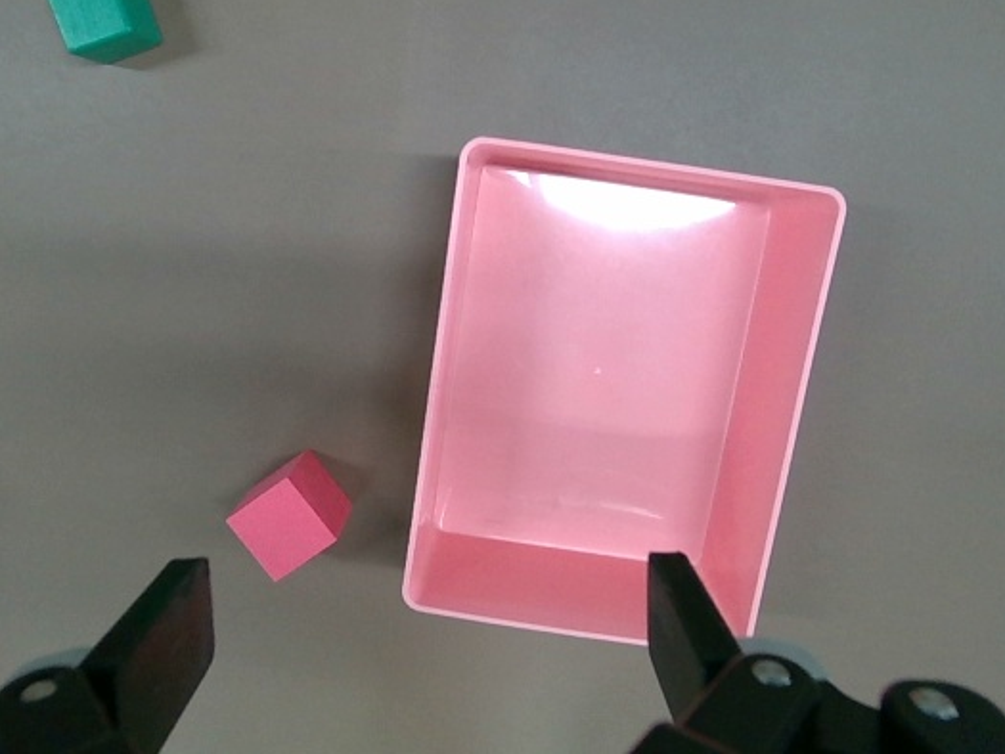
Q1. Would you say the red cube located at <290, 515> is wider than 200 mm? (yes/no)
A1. No.

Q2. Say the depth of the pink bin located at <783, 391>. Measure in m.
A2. Approx. 0.493 m.

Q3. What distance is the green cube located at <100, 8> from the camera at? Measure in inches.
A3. Approx. 19.6 in.

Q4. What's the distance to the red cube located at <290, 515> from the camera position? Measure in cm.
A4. Approx. 53.8 cm.

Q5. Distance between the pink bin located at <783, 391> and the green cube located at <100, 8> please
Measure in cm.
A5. Approx. 52.9 cm.

